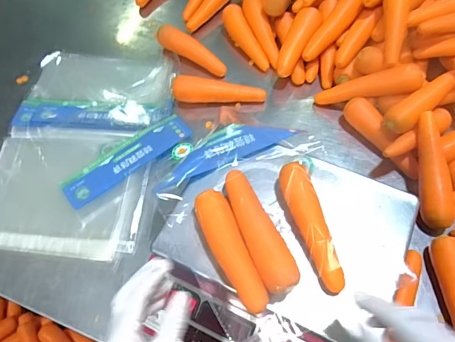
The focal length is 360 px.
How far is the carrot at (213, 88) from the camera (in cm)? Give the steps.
Endpoints: (171, 87), (266, 96)
Physical size ≈ 18.8 cm
Size in pixels = √((266 − 171)² + (96 − 87)²) = 95 px
Depth = focal length × physical size ÷ size in pixels = 360 × 18.8 ÷ 95 = 71.2 cm
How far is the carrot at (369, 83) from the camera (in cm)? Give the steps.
Endpoints: (315, 95), (426, 78)
Physical size ≈ 20.1 cm
Size in pixels = √((426 − 315)² + (95 − 78)²) = 112 px
Depth = focal length × physical size ÷ size in pixels = 360 × 20.1 ÷ 112 = 64.6 cm
